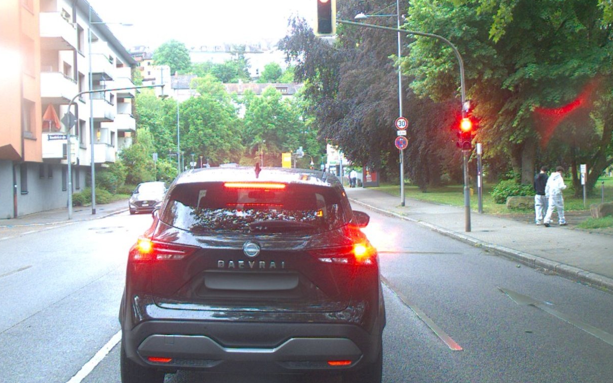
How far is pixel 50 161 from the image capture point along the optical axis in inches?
1582

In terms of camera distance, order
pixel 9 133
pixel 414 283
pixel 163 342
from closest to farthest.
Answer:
1. pixel 163 342
2. pixel 414 283
3. pixel 9 133

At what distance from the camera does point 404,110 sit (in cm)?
4777

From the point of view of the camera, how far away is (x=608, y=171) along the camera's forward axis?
120ft

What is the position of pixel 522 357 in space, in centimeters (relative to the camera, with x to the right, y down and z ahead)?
(195, 142, 740)

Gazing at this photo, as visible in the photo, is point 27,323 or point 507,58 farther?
point 507,58

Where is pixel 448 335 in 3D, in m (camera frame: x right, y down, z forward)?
(1.46, 1.40, 8.37)

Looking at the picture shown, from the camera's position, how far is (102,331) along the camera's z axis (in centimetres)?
829

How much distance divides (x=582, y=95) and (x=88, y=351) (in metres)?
28.7

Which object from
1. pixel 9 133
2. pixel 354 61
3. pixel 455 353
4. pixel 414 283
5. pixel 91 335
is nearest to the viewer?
pixel 455 353

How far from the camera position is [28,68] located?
37.5 m

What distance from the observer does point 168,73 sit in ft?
116

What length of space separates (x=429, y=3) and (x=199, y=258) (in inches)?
1159

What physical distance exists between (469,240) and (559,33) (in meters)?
14.5

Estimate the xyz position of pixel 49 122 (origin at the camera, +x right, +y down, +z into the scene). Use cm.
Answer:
(-1248, -318, 3922)

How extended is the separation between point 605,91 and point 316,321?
29589 millimetres

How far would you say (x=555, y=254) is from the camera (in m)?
16.0

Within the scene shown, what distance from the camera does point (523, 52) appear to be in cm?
3338

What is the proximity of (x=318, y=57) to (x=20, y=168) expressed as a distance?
105 feet

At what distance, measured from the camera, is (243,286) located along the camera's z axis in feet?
16.8

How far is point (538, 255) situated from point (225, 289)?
1187 centimetres

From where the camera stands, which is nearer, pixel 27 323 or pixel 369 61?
pixel 27 323

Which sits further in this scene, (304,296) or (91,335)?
(91,335)
